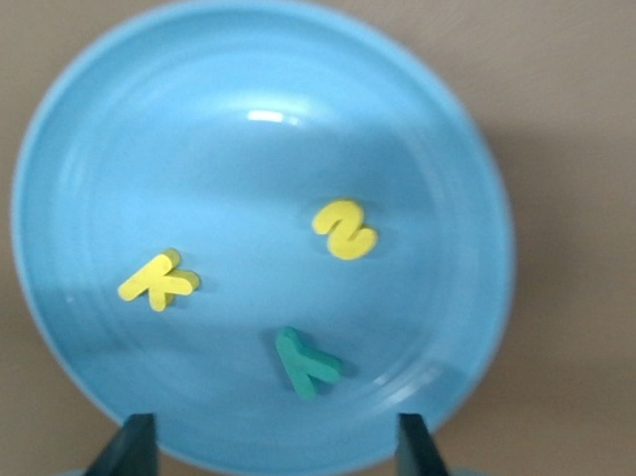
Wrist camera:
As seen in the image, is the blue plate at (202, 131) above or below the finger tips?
above
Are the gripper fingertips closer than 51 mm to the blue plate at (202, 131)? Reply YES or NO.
NO
